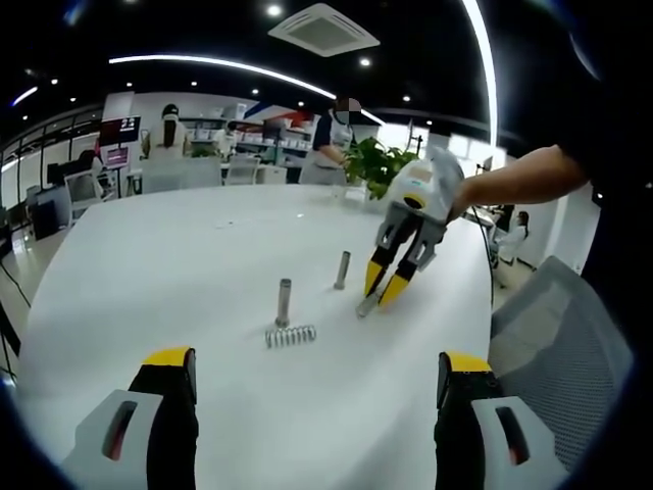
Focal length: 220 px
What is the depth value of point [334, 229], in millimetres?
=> 585 mm.
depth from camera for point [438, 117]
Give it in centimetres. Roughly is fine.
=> 370 cm.
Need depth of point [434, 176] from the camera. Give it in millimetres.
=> 194 mm.
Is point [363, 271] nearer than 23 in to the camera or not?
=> Yes.
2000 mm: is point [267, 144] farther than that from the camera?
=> Yes.
